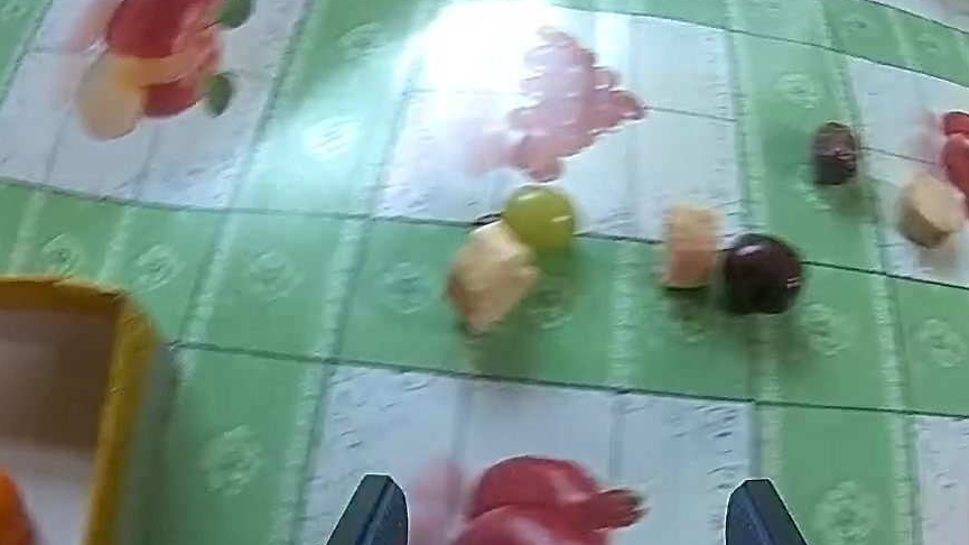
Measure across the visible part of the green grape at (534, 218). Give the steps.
Real span: about 2.5 cm
Edge pixels: (502, 218), (575, 218)
Apparent span = 575 - 502 = 73 px
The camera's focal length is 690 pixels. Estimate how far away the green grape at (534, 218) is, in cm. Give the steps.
Distance = focal length * real span / apparent span = 690 * 2.5 / 73 = 23.6 cm
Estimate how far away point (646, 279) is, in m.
0.245
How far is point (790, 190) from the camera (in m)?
0.270
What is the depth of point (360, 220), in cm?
24.9
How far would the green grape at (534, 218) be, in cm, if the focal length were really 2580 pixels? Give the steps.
Distance = focal length * real span / apparent span = 2580 * 2.5 / 73 = 88.4 cm
